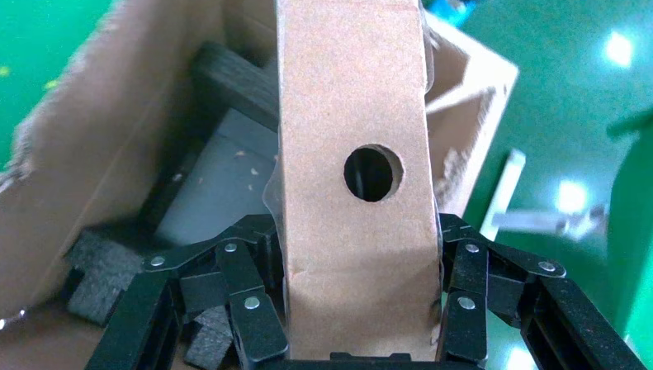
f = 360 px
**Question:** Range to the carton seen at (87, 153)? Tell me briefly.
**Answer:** 34 centimetres.

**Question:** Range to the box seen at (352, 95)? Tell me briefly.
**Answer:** 12 centimetres.

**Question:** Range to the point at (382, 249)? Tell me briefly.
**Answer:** 12 centimetres.

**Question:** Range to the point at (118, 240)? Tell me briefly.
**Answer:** 41 centimetres.

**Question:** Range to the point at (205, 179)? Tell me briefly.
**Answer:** 52 centimetres.

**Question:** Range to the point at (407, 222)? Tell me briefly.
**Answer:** 12 centimetres.

